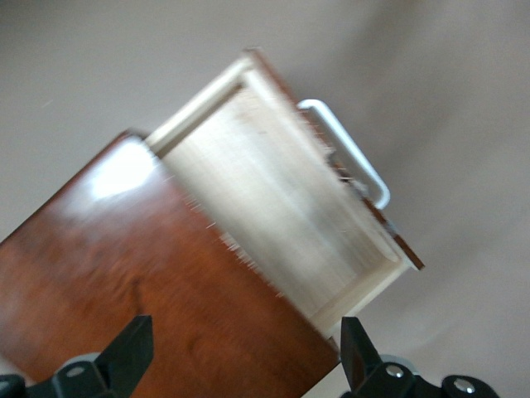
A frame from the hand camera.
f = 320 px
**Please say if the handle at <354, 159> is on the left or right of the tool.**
Easy: right.

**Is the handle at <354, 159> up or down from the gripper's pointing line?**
It's up in the gripper's frame.

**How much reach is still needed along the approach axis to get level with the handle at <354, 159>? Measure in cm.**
Around 27.6 cm forward.

